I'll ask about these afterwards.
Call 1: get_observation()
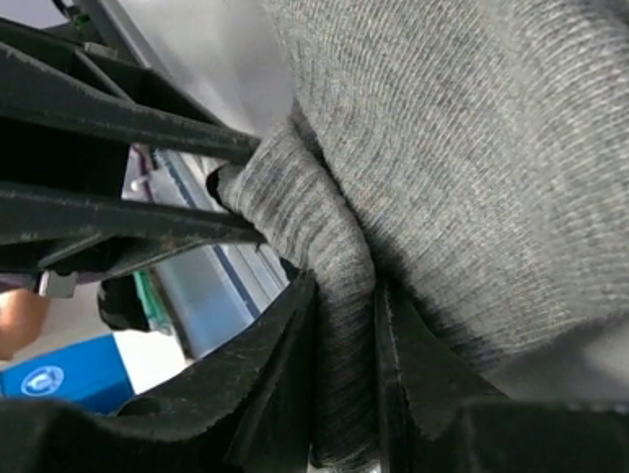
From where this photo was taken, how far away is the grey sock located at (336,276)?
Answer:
The grey sock located at (336,276) sits about 13.0 centimetres away.
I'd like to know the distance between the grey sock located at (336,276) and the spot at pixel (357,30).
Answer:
Best guess: 4.8 centimetres.
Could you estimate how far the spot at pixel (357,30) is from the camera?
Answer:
It's roughly 10.9 centimetres from the lens.
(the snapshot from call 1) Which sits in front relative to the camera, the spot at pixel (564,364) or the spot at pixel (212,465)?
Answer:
The spot at pixel (212,465), it seems.
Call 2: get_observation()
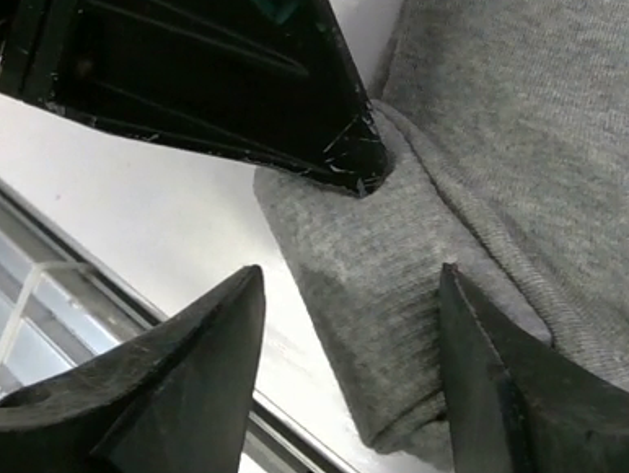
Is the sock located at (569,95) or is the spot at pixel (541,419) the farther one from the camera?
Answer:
The sock located at (569,95) is more distant.
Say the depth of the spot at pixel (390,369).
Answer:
Looks like 14.7 centimetres.
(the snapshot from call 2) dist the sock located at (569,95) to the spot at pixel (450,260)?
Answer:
Best guess: 5.1 centimetres.
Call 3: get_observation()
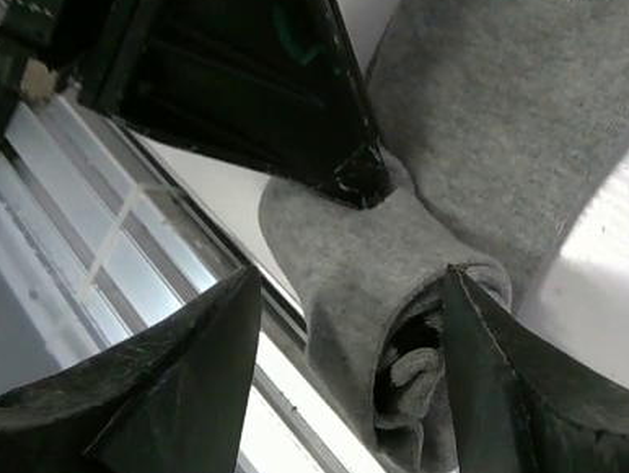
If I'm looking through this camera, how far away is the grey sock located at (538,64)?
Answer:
17.6 centimetres, roughly.
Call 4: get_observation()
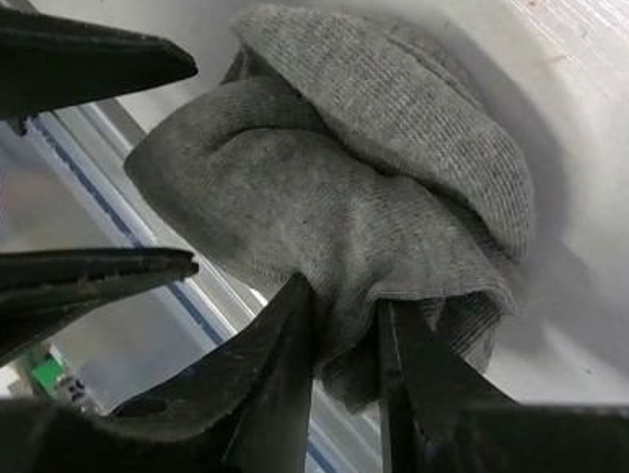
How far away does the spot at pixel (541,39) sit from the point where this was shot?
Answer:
Maybe 10.9 centimetres.
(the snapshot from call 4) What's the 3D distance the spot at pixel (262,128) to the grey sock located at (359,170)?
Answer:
~2.6 centimetres
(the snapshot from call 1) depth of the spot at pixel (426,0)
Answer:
Maybe 9.6 centimetres.
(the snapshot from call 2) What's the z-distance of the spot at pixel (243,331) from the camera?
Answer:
It's 13.4 centimetres away.
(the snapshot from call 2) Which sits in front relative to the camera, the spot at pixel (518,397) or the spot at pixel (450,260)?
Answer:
I'd say the spot at pixel (518,397).
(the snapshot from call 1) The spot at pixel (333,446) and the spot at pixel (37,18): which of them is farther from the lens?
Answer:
I'd go with the spot at pixel (37,18).
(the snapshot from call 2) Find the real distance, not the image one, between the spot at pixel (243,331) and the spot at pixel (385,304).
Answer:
I'd say 3.4 centimetres.
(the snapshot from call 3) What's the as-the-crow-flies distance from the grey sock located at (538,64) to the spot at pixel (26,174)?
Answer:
Estimated: 25.3 centimetres.
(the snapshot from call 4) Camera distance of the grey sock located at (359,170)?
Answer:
Approximately 13.6 centimetres.
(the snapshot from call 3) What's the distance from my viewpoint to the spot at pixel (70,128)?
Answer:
Its depth is about 30.4 centimetres.
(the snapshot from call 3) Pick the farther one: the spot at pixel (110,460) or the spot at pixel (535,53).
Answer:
The more distant is the spot at pixel (535,53).
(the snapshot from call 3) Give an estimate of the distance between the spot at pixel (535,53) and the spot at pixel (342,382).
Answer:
Looks like 10.6 centimetres.
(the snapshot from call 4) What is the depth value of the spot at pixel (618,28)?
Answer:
The spot at pixel (618,28) sits about 9.8 centimetres away.
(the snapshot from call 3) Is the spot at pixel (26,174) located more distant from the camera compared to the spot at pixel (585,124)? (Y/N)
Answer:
Y
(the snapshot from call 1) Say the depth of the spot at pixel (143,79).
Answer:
I'd say 19.4 centimetres.
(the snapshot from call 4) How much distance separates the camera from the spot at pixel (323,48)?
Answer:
12.3 centimetres, roughly.
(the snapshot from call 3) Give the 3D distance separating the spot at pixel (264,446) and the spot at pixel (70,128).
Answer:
It's about 17.3 centimetres.
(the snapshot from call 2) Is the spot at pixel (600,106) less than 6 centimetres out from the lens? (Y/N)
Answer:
N
